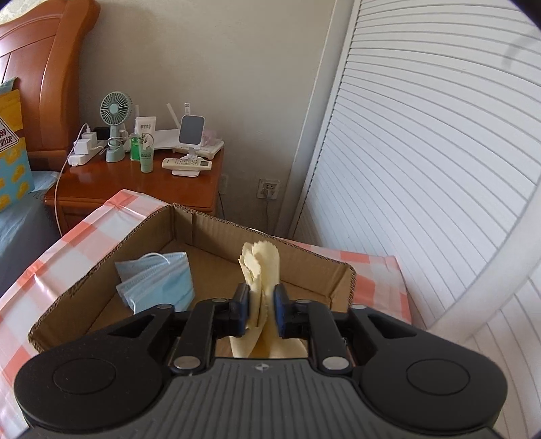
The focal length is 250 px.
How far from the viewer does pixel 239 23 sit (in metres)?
0.588

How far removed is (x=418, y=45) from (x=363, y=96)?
23.4 centimetres

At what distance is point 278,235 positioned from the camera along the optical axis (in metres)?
1.125

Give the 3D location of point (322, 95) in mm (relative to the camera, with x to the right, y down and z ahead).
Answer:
(194, -456, 749)

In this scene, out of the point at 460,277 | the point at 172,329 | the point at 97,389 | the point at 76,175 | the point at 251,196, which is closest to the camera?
the point at 97,389

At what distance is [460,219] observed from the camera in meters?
0.276

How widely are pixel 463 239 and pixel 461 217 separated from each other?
0.100ft

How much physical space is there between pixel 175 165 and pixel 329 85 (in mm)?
559

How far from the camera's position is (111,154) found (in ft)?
2.016

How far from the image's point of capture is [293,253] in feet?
0.973

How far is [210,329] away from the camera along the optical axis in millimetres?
79

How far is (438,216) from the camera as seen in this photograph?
0.322 m

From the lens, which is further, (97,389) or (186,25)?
(186,25)

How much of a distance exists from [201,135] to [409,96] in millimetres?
498

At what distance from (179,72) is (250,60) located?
23.3 cm

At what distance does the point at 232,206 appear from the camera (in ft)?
3.382

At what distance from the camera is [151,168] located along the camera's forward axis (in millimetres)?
604

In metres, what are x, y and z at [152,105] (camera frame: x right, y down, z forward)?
(-0.384, -0.429, 0.728)

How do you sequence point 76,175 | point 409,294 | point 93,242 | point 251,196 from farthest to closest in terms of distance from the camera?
point 251,196 > point 76,175 > point 409,294 > point 93,242

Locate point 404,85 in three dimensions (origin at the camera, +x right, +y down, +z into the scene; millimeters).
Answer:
(281, -292, 387)

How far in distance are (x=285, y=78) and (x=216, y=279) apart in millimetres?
711

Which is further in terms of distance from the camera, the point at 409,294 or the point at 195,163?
the point at 195,163

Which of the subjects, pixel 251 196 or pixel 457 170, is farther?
pixel 251 196
